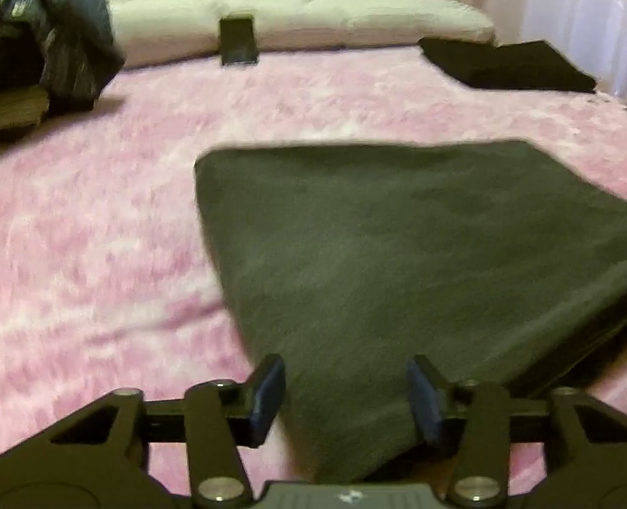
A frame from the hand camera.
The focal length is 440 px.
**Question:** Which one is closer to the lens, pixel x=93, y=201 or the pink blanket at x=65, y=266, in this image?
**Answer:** The pink blanket at x=65, y=266

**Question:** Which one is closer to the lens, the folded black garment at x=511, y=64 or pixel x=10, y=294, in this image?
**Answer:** Pixel x=10, y=294

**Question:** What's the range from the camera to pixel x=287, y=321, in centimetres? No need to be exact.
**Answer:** Approximately 21 cm

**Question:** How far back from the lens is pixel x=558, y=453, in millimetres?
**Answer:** Approximately 68 mm

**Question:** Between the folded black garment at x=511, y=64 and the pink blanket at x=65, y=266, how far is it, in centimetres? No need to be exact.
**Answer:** Approximately 85 cm

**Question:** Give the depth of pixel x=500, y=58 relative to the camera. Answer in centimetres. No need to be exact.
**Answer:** Approximately 80 cm

